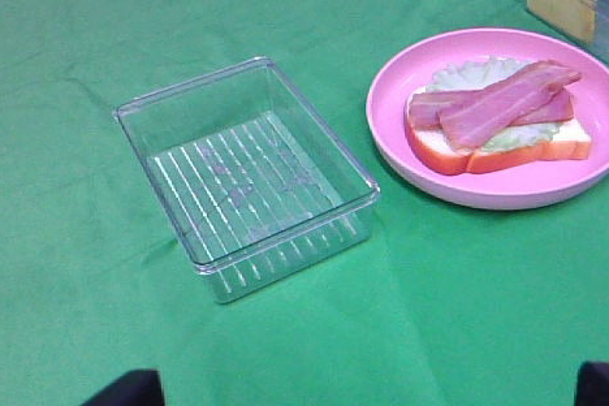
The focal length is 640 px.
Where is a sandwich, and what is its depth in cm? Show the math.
Position in the image: (489, 115)
Opposite edges: (404, 126), (573, 102)
Size in pixels = √((573 - 404)² + (126 - 102)²) = 171 px
Real size ≈ 13.5 cm
Distance = focal length · real size / size in pixels = 640 · 13.5 / 171 = 50.5 cm
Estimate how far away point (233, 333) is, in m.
0.42
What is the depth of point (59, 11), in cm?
69.0
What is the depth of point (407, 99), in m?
0.56
